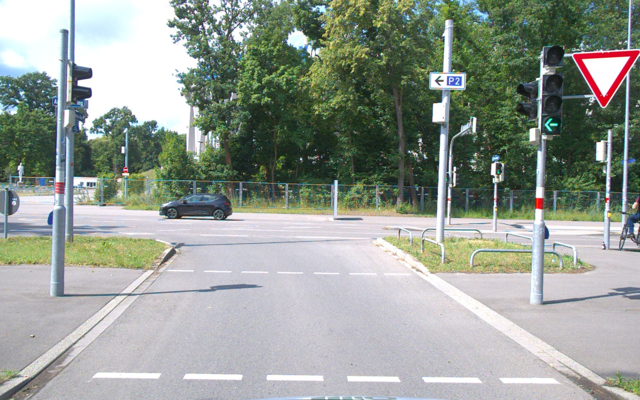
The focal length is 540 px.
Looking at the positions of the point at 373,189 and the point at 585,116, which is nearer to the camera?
the point at 373,189

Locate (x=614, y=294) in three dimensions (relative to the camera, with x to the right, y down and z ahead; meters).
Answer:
(4.51, 1.45, 8.40)

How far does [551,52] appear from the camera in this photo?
291 inches

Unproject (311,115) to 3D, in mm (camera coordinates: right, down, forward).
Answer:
(-1079, -6131, 42457)

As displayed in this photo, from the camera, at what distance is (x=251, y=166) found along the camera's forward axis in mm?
45892

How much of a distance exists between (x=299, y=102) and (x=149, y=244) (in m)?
30.3

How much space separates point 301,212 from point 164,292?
31.0 m

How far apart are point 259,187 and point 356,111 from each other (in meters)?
13.0

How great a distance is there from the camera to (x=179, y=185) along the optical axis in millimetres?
42105

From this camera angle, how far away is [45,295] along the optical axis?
292 inches

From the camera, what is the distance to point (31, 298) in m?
7.20

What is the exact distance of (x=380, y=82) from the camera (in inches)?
1431

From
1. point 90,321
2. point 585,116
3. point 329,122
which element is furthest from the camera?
point 585,116

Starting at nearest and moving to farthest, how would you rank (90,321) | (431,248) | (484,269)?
1. (90,321)
2. (484,269)
3. (431,248)

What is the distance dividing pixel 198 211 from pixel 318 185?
14235 millimetres

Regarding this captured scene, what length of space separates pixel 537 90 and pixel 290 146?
38.4 metres

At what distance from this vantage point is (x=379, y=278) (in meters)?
9.81

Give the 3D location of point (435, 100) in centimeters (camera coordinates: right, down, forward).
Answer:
(887, -741, 4336)

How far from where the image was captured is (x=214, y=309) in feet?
23.0

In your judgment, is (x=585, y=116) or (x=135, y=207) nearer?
(x=135, y=207)

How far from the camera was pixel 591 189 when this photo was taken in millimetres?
43539

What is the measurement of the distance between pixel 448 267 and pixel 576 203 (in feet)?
119

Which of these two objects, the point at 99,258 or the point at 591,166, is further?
the point at 591,166
